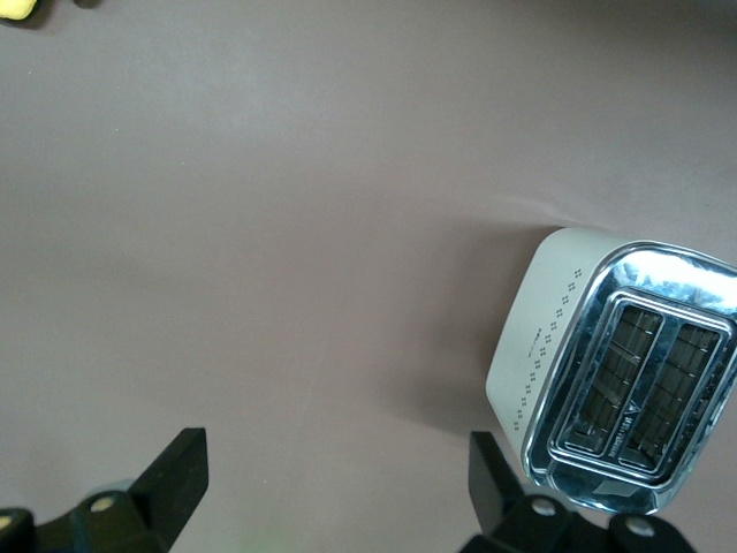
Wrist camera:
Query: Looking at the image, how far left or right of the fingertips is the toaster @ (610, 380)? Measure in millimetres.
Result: 234 mm to the right, more or less.
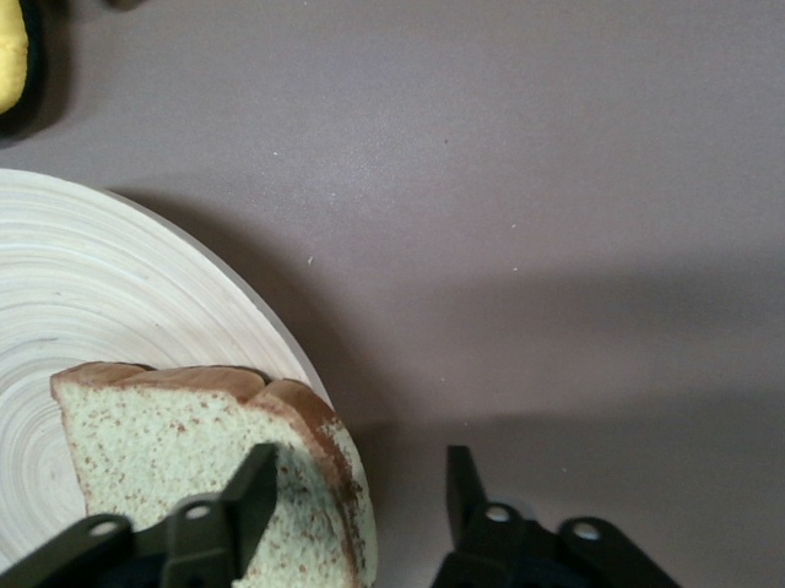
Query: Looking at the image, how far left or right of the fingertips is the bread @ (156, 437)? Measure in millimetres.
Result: 76 mm to the left, more or less.
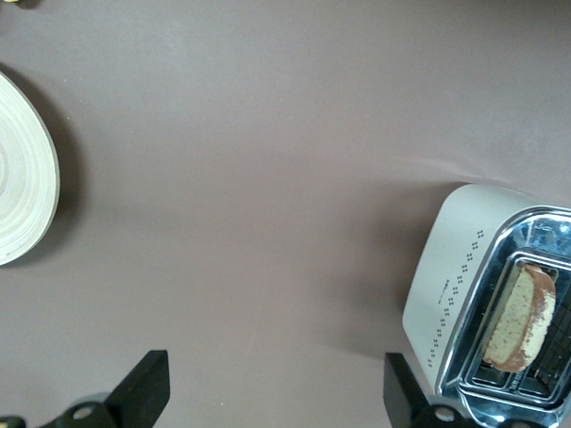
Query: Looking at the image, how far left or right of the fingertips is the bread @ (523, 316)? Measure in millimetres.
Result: 209 mm to the right, more or less.
